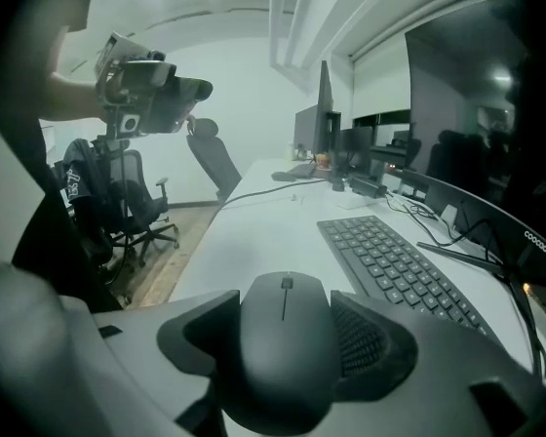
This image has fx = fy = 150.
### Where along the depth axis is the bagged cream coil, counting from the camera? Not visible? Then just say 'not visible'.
not visible

### Find a mouse. Give the pixel, then the depth in cm. Not visible? Then just say 'not visible'.
(284, 350), 5.5 cm

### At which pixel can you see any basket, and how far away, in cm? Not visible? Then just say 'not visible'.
not visible

### What's the range from the camera to the surface at (299, 147)?
around 134.0 cm

### What depth does the camera see the surface at (212, 278) at?
around 17.4 cm

